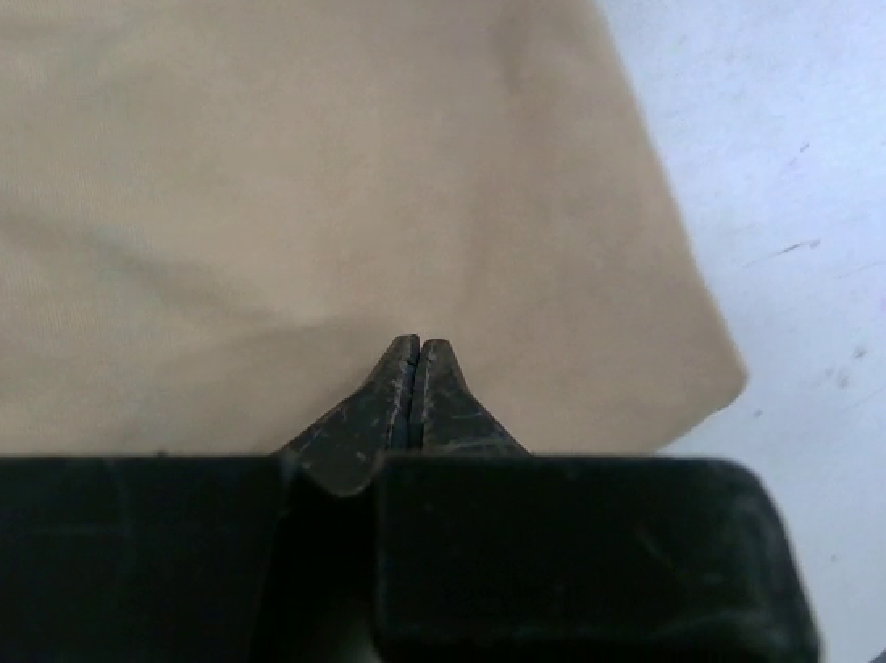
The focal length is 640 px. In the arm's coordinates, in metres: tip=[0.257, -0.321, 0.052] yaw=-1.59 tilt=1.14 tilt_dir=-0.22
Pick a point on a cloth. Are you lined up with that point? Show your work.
Cloth: at (270, 131)
Where the gripper would land, going straight down: (380, 363)
Offset right in the picture ≈ -0.035 m
Offset up in the picture ≈ 0.062 m
Picture right, in the arm's axes = (cos(yaw), sin(yaw)) = (cos(-1.59), sin(-1.59)) = (-0.019, -1.000)
Picture up, in the arm's axes = (-sin(yaw), cos(yaw)) = (1.000, -0.019)
Move = offset right × picture right + offset up × picture up = -0.035 × (-0.019, -1.000) + 0.062 × (1.000, -0.019) = (0.063, 0.034) m
Goal = tip + move = (0.257, -0.321) + (0.063, 0.034) = (0.320, -0.287) m
Distance to move = √(0.063² + 0.034²) = 0.072 m
Lined up (within 0.02 m)? 0.072 ≥ 0.02, so no
